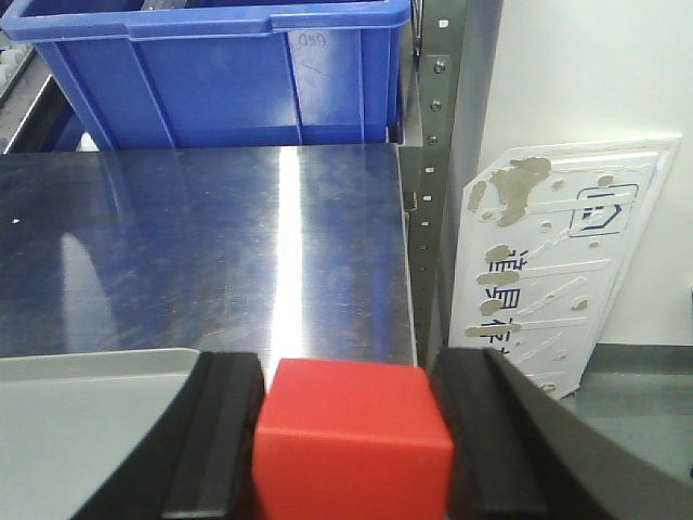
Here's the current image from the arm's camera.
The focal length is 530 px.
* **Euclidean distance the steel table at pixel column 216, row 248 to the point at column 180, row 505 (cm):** 39.6
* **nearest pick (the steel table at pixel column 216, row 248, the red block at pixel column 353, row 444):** red block
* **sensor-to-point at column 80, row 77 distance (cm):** 51.2
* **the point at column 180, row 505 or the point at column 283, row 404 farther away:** point at column 283, row 404
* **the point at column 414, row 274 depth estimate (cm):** 88.6
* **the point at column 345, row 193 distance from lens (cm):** 50.4
